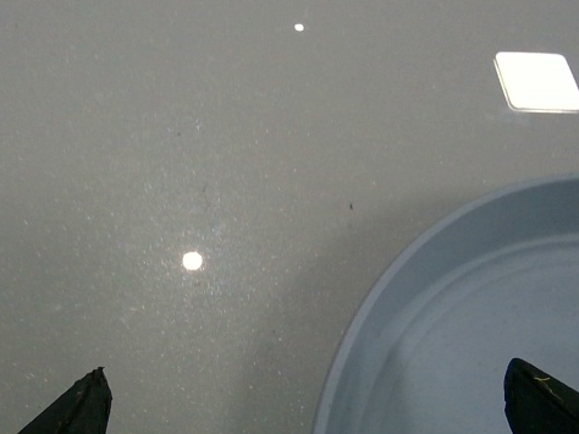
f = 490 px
the plate @ 445,367 left/right from fingers = Right 4.7cm
Wrist image vertical direction from the gripper axis for the plate @ 445,367 = Down
